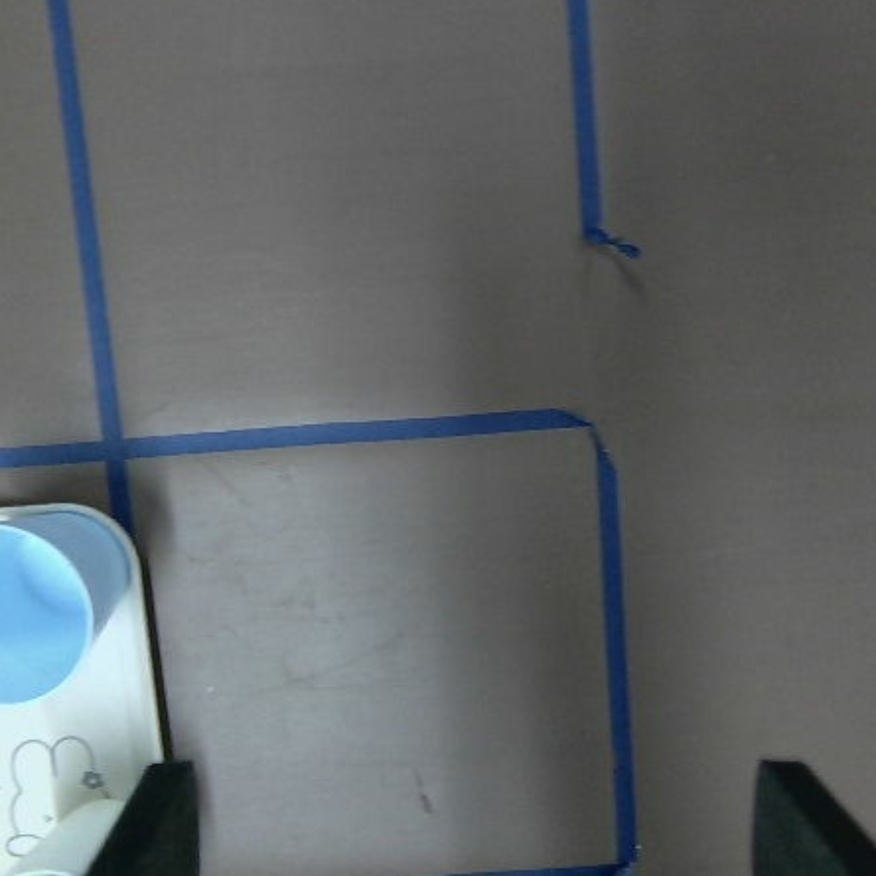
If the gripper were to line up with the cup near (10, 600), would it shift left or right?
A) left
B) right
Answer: A
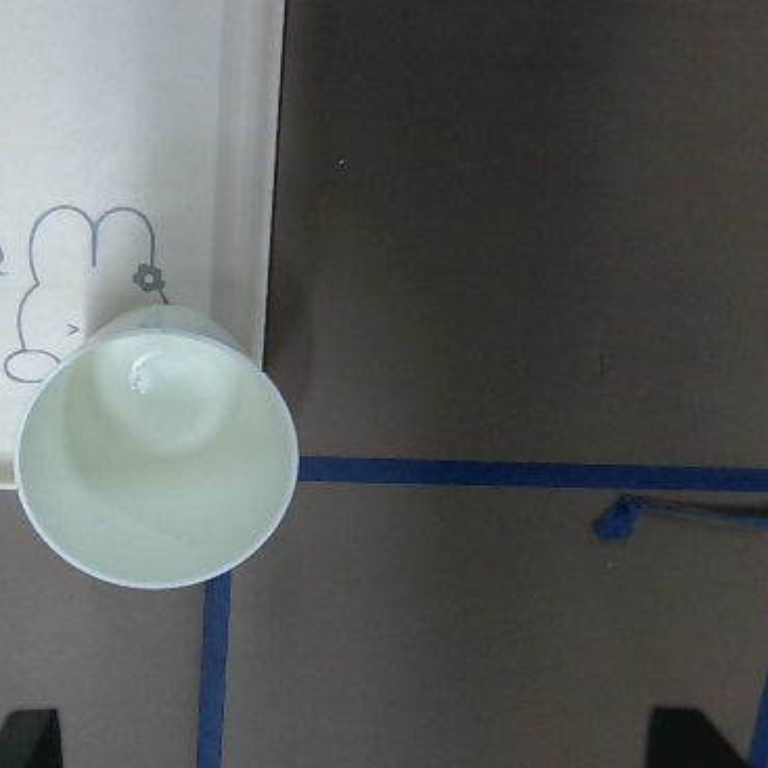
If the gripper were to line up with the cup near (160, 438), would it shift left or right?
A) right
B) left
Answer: B
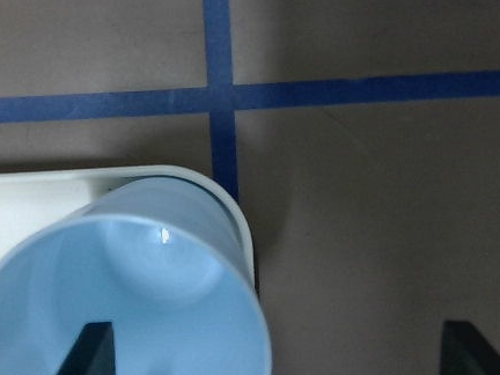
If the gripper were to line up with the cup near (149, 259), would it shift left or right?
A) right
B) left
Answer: B
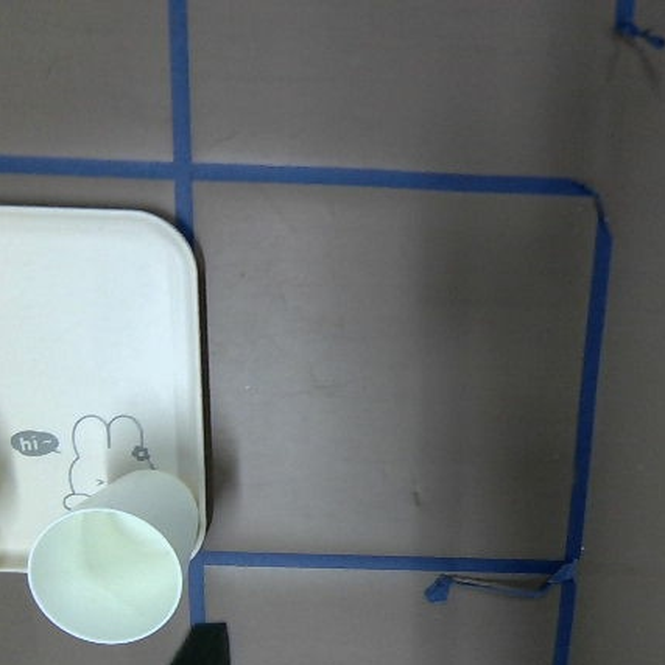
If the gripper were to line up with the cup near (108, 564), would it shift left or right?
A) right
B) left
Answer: B
